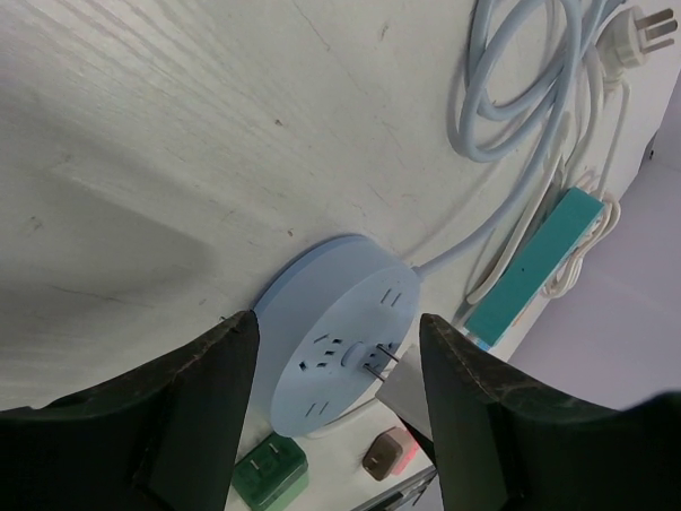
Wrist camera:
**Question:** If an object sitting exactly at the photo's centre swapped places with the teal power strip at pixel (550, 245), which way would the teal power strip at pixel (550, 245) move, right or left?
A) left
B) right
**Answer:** A

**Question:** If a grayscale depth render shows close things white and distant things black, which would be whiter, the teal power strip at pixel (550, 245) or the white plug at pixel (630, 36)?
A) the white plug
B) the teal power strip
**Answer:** A

